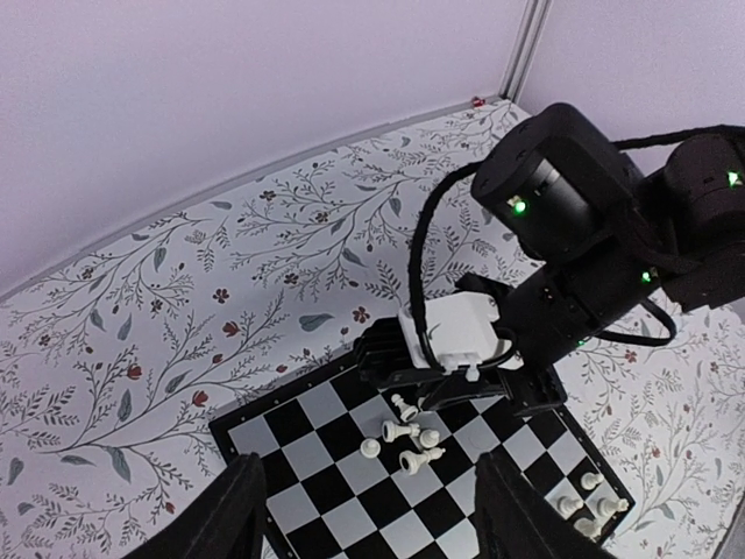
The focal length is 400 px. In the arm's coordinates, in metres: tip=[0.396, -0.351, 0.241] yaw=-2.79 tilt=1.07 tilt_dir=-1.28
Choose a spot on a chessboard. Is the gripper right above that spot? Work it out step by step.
Chessboard: pixel (340, 503)
Spot straight below the gripper: (340, 506)
Error right in the image ~ 0.001 m
Error up in the image ~ 0.002 m
Image right, in the arm's axes = (cos(yaw), sin(yaw)) = (cos(-2.79), sin(-2.79)) = (-0.939, -0.344)
Image up, in the arm's axes = (-sin(yaw), cos(yaw)) = (0.344, -0.939)
Move = error right * image right + error up * image up = 0.001 * (-0.939, -0.344) + 0.002 * (0.344, -0.939) = (0.000, -0.002) m
New position = tip + move = (0.396, -0.351) + (0.000, -0.002) = (0.396, -0.353) m
Distance to move = sqrt(0.000**2 + (-0.002)**2) = 0.002 m
Lined up (within 0.02 m)? 0.002 < 0.02, so yes
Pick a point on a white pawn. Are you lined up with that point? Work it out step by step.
White pawn: pixel (410, 460)
Spot straight below the gripper: (340, 506)
Error right in the image ~ 0.052 m
Error up in the image ~ 0.034 m
Image right, in the arm's axes = (cos(yaw), sin(yaw)) = (cos(-2.79), sin(-2.79)) = (-0.939, -0.344)
Image up, in the arm's axes = (-sin(yaw), cos(yaw)) = (0.344, -0.939)
Move = error right * image right + error up * image up = 0.052 * (-0.939, -0.344) + 0.034 * (0.344, -0.939) = (-0.037, -0.050) m
New position = tip + move = (0.396, -0.351) + (-0.037, -0.050) = (0.359, -0.401) m
Distance to move = sqrt((-0.037)**2 + (-0.050)**2) = 0.062 m
Lined up (within 0.02 m)? 0.062 >= 0.02, so no
